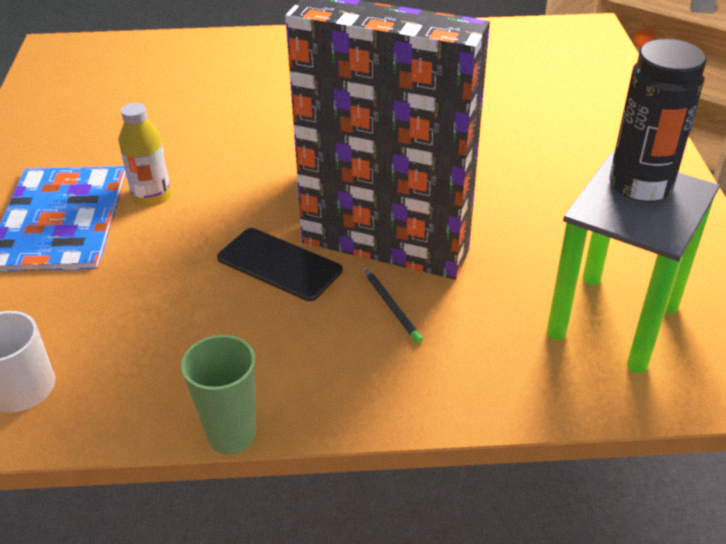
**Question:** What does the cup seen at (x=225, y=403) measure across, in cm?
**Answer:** 6cm

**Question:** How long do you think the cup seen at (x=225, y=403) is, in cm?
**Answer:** 12cm

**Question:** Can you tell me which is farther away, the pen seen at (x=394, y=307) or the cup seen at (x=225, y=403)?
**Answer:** the pen

